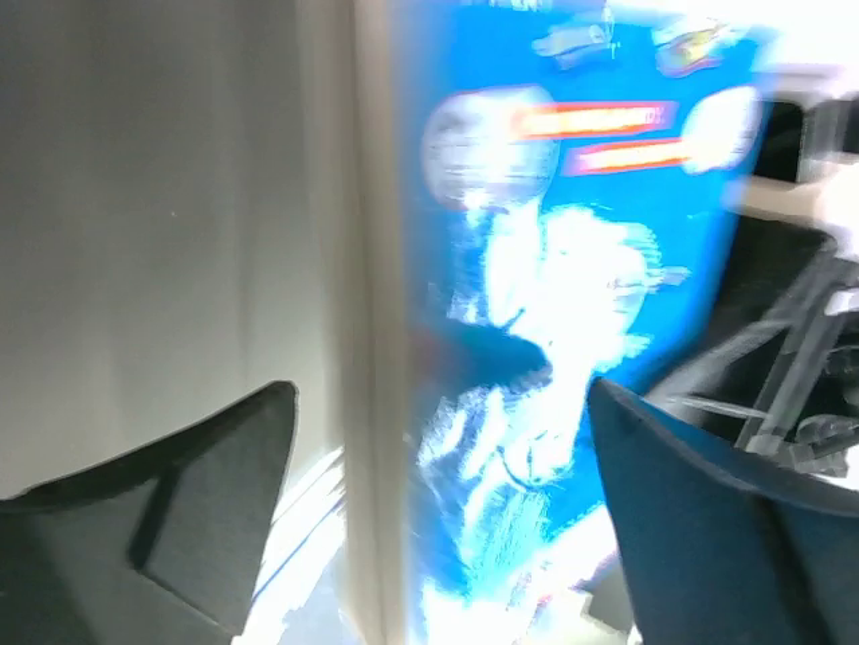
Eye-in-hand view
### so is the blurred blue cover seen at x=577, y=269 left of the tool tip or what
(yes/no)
No.

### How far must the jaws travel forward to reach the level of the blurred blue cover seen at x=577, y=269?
Approximately 1.9 cm.

